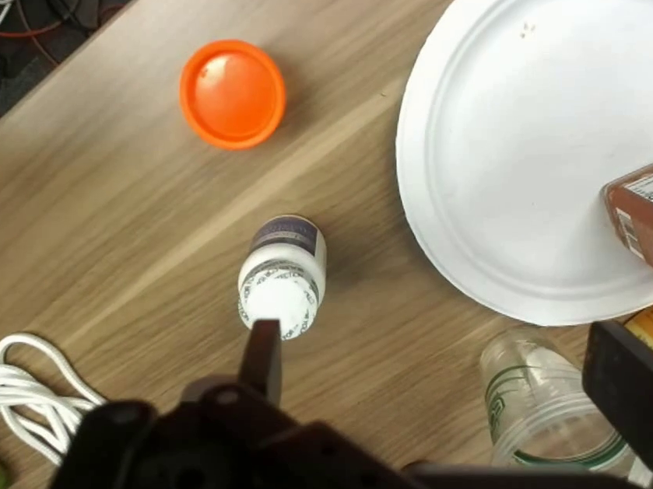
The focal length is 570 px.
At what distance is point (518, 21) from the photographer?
309mm

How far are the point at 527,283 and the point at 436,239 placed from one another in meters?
0.069

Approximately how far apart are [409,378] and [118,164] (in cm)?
23.5

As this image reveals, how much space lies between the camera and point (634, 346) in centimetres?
13.7

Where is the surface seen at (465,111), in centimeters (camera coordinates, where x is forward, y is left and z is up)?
(32.7, -7.9, 7.6)

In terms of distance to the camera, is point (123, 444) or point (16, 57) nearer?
point (123, 444)

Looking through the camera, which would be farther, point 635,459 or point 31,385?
point 31,385

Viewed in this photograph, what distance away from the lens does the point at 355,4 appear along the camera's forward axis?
312 mm

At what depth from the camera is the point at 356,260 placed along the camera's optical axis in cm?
36.2

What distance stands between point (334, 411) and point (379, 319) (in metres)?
0.079

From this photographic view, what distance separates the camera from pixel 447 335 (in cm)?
37.9

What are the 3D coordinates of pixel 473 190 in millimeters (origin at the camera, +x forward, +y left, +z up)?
(342, -88, 32)

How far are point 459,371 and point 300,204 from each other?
15.9 centimetres

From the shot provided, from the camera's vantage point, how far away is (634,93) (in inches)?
12.74

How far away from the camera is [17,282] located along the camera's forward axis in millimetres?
372

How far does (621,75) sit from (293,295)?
22.0cm

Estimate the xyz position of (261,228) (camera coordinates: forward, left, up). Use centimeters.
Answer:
(34.6, 3.9, 1.0)

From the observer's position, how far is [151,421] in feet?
0.346

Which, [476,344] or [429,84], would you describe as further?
[476,344]

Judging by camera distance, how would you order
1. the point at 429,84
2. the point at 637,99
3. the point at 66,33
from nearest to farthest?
the point at 429,84
the point at 637,99
the point at 66,33

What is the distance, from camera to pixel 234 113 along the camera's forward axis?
0.927ft

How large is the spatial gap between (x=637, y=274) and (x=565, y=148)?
92 mm

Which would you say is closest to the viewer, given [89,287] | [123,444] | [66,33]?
[123,444]
